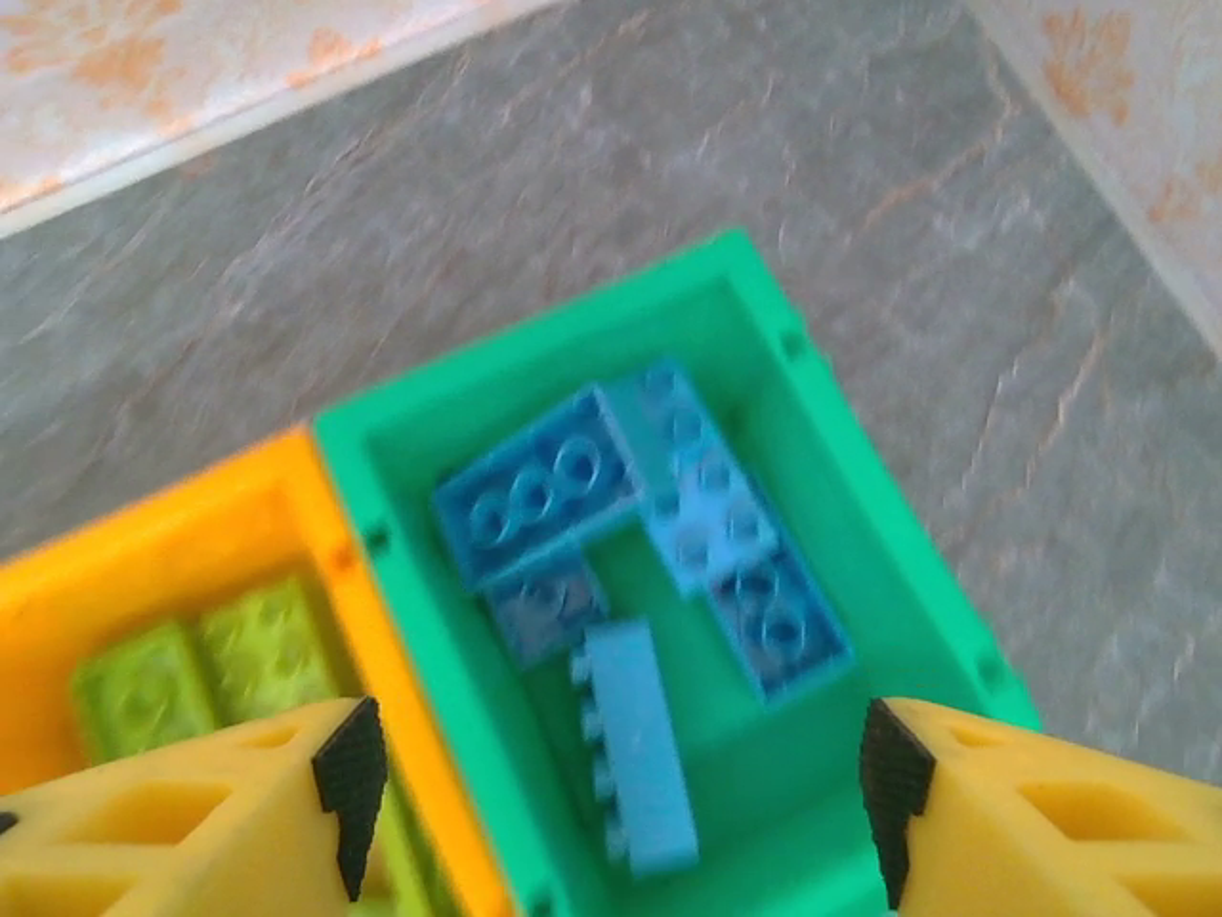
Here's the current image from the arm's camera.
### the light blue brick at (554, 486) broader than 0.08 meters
No.

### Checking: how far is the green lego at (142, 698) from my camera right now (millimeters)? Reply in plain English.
Relative to the camera, the green lego at (142, 698) sits at a depth of 214 millimeters.

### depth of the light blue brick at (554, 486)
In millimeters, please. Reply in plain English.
Measured from the camera, the light blue brick at (554, 486) is 198 millimeters away.

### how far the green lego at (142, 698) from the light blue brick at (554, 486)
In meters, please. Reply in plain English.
The estimated distance from the light blue brick at (554, 486) to the green lego at (142, 698) is 0.137 meters.

